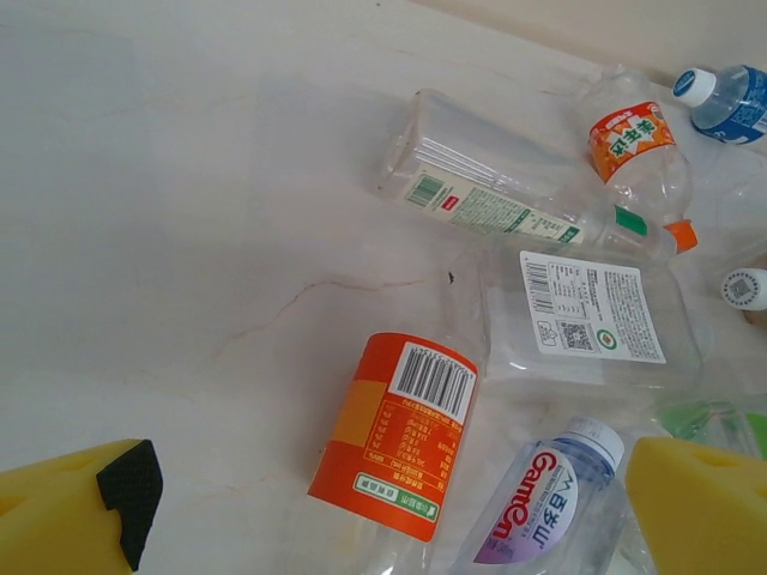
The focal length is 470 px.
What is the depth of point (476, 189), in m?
0.266
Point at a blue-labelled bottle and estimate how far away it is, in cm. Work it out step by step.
Location: (725, 101)
Edges: (719, 71), (719, 139)
Span in the image = 139 - 71 = 68 px
True span ~ 6.3 cm
Distance = focal length * true span / span in the image = 470 * 6.3 / 68 = 43.5 cm
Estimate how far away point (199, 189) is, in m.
0.271
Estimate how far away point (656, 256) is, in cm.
31.3
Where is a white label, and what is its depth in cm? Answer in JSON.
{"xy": [590, 312], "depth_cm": 25.9}
